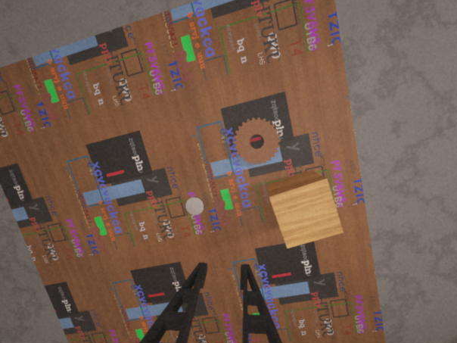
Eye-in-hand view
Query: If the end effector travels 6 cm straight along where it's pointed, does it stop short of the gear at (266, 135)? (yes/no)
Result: yes
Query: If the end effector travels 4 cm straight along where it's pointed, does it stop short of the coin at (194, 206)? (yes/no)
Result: yes
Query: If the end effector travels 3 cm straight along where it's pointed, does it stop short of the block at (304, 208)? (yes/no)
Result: yes
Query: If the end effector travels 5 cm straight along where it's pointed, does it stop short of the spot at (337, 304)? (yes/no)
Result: yes
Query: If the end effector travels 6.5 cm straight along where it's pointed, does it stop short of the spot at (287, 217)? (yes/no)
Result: no
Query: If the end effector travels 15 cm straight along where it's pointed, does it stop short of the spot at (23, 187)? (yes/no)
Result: no
